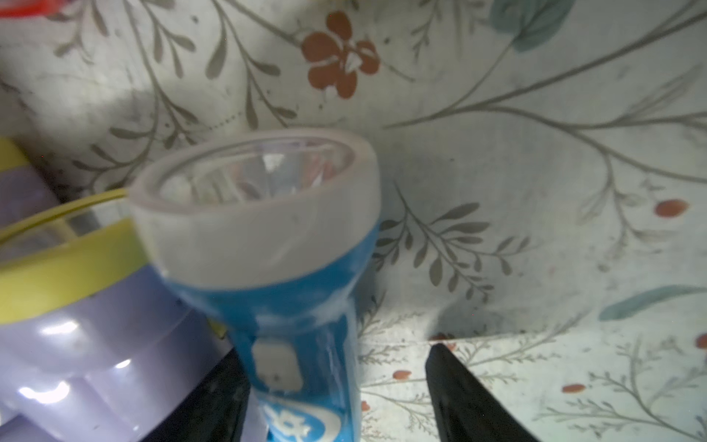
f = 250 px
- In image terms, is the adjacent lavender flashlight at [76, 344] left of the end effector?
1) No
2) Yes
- 2) Yes
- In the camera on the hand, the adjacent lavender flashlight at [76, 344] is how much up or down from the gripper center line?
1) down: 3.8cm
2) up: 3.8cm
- 2) up: 3.8cm
